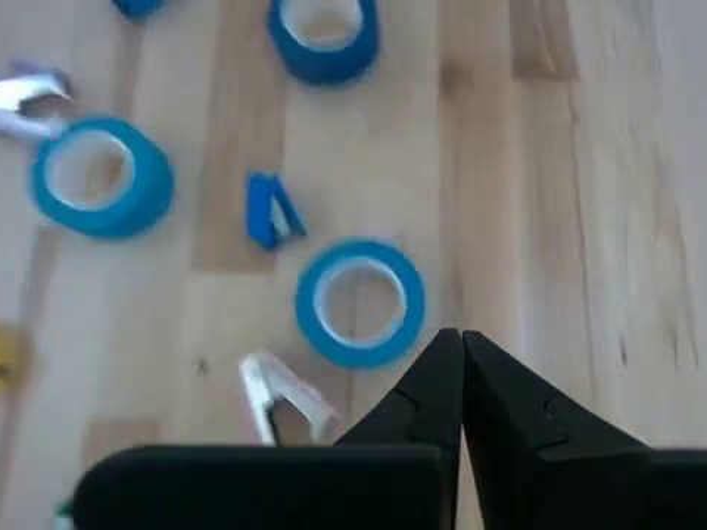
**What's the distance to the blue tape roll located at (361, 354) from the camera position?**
Roughly 221 millimetres.

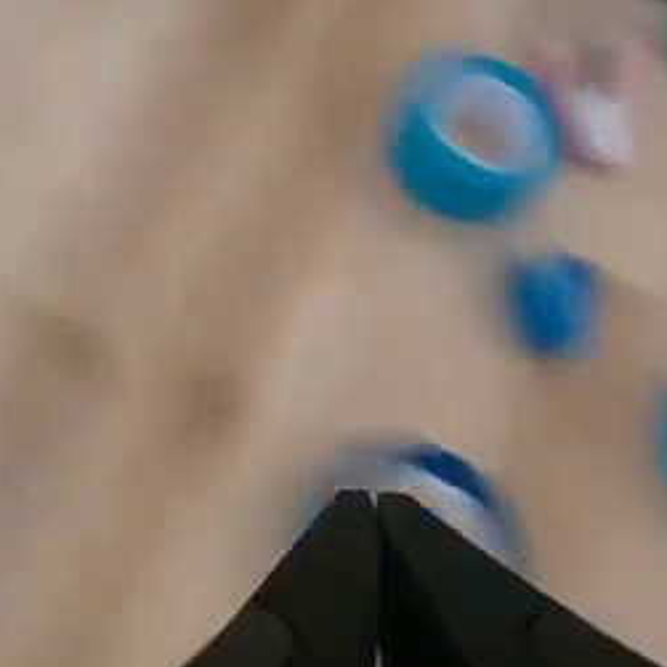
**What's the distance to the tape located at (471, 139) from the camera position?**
Roughly 327 millimetres.

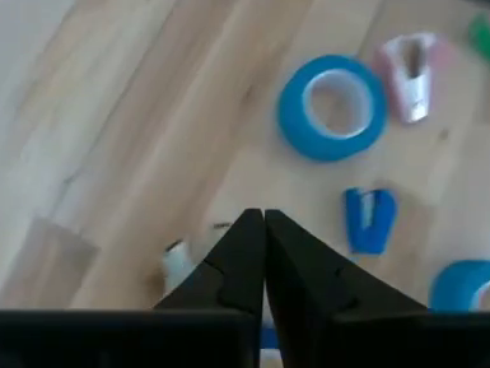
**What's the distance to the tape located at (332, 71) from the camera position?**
Roughly 246 millimetres.

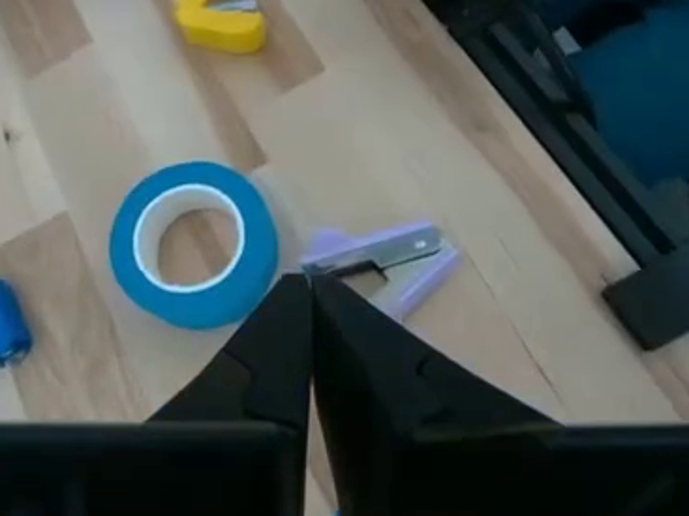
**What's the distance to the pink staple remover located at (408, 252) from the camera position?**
Roughly 229 millimetres.

